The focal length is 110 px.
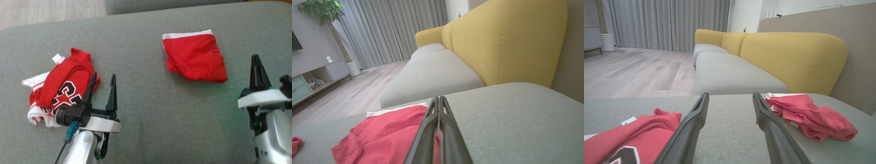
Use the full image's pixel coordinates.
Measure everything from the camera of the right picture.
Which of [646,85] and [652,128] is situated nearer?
[652,128]

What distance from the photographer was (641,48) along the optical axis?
2.813 m

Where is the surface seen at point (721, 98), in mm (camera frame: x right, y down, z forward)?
(-30, 37, 369)

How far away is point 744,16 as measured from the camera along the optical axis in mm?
2185

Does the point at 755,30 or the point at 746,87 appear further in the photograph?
the point at 755,30

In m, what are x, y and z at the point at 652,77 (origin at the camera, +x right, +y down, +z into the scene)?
(-0.919, -0.108, 1.307)

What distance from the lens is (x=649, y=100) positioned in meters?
0.308

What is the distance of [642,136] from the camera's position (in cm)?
14.2

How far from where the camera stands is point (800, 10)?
128.7cm

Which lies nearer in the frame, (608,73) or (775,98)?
(775,98)

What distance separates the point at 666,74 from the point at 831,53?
1650mm

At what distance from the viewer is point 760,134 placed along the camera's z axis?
0.769 feet

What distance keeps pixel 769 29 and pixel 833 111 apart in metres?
1.530

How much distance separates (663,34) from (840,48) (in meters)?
3.530

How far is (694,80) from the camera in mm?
1400

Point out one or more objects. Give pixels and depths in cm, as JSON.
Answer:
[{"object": "folded garment", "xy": [812, 118], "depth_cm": 21.5}, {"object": "jersey", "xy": [629, 136], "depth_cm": 13.6}]

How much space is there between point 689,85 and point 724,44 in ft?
4.835

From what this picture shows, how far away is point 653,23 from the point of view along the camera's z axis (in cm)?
274.4
